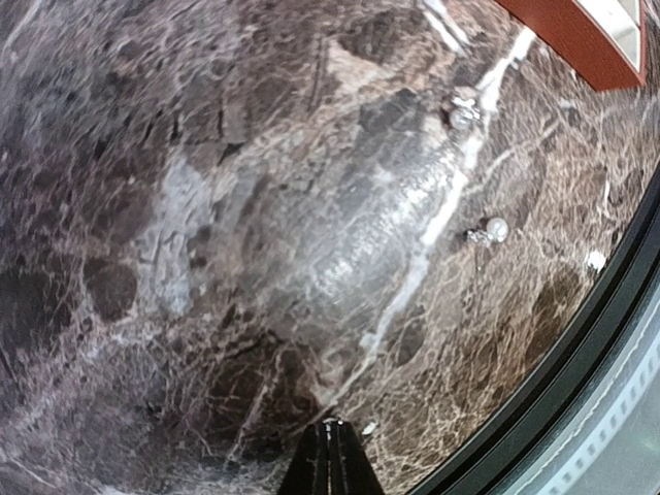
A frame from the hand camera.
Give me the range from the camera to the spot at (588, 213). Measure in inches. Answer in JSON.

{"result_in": 4.4}

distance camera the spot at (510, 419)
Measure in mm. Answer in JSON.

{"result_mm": 121}

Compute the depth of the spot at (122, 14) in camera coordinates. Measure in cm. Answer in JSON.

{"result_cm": 6.8}

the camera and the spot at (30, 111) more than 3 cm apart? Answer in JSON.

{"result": true}

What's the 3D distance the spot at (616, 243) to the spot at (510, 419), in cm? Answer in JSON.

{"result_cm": 9.0}

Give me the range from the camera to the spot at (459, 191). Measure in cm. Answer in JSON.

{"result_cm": 9.7}

